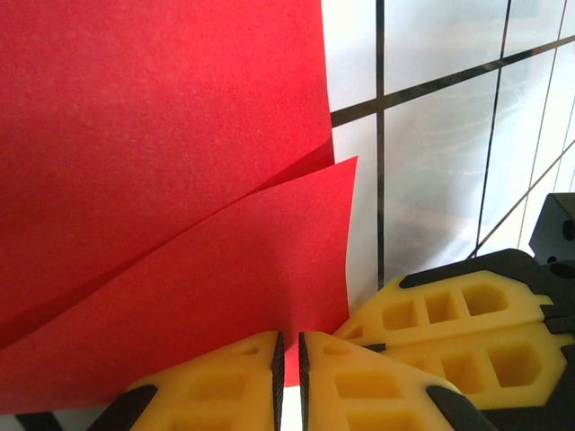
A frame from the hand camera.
Need depth of the spot at (156, 345) from the camera. Answer: about 7 cm
Quick check: how far is the spot at (459, 35) from the paper at (162, 180)? Answer: about 12 cm
Please tell me the depth of the paper at (162, 180) as seen from the camera. Answer: about 6 cm
